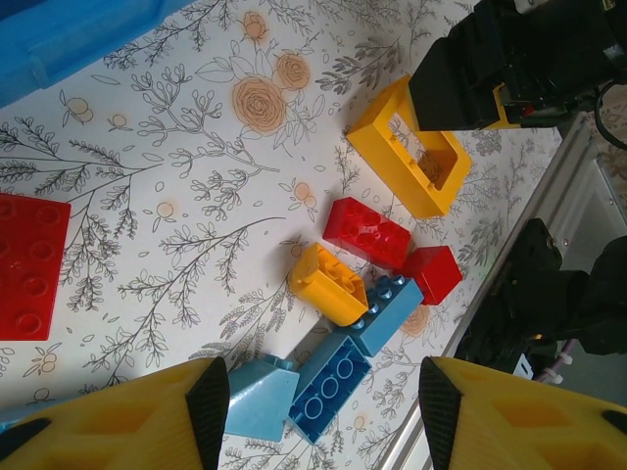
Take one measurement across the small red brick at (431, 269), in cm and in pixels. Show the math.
Actual span ~ 4.2 cm
Endpoints: (415, 250), (449, 292)
Span in pixels = sqrt((449 - 415)**2 + (292 - 250)**2) = 54 px
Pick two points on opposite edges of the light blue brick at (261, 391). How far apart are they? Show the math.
Actual span ~ 4.8 cm
Endpoints: (255, 437), (267, 354)
Span in pixels = sqrt((267 - 255)**2 + (437 - 354)**2) = 84 px
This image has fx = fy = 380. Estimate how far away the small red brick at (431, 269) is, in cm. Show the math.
Distance from the camera = focal length * actual span / span in pixels = 380 * 4.2 / 54 = 29.6 cm
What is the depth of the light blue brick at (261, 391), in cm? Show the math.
Distance from the camera = focal length * actual span / span in pixels = 380 * 4.8 / 84 = 21.7 cm
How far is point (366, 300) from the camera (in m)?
0.253
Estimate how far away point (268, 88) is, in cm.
26.4
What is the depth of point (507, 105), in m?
0.216
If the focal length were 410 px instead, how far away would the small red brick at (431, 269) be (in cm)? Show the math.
Distance from the camera = focal length * actual span / span in pixels = 410 * 4.2 / 54 = 31.9 cm
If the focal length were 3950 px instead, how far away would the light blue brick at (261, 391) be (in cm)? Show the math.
Distance from the camera = focal length * actual span / span in pixels = 3950 * 4.8 / 84 = 225.7 cm
